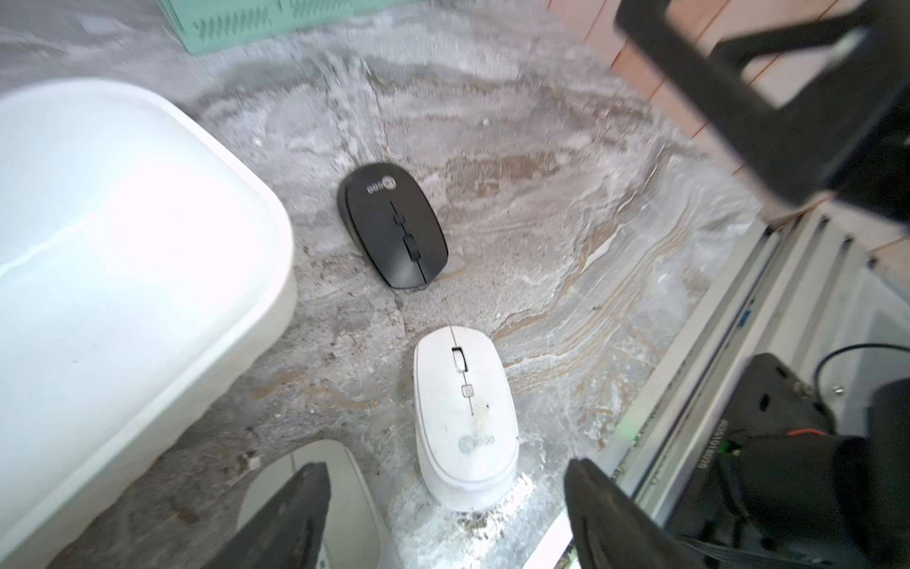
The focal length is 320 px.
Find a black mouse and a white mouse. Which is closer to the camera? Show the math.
Black mouse: pixel (394, 226), depth ≈ 21.1 cm
White mouse: pixel (465, 418), depth ≈ 17.8 cm
Comparison: 17.8 < 21.1
Closer: white mouse
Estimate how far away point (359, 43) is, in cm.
30.0
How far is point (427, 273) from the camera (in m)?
0.22
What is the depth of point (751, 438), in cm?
21.8
